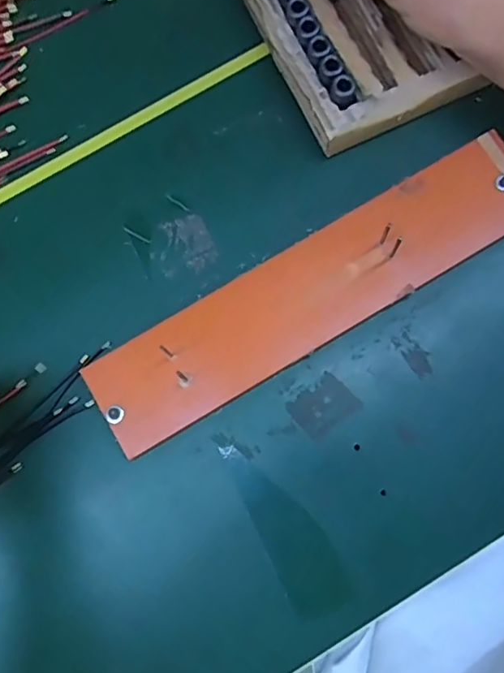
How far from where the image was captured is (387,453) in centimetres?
37.7

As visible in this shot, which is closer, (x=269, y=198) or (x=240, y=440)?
(x=240, y=440)

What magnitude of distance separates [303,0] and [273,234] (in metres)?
0.169

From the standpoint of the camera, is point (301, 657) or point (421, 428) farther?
point (421, 428)

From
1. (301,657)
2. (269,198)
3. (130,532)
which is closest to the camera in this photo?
(301,657)

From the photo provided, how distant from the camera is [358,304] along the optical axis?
0.387 m

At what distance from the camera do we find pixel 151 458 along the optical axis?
15.06 inches

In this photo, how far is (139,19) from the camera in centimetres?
45.9

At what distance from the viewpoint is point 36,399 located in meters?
0.385

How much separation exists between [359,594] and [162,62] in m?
0.428

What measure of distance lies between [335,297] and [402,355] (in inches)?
2.48

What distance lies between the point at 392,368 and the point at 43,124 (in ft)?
1.059

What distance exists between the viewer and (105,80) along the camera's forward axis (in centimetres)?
45.4

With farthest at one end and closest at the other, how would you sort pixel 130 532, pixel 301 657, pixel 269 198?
pixel 269 198, pixel 130 532, pixel 301 657

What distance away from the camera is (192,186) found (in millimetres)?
422

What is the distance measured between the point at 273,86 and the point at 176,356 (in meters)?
0.224

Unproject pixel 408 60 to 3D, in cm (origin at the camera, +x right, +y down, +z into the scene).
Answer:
(11.6, -20.3, 41.8)

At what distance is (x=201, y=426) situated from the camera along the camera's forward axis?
0.383 metres

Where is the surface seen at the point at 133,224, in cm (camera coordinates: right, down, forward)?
(-8.7, -8.2, 41.6)

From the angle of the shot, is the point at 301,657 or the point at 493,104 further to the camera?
the point at 493,104

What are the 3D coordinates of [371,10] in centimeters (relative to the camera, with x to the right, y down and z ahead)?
(8.8, -24.0, 42.1)

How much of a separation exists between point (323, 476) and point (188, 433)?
97 millimetres

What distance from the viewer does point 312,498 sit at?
0.368m
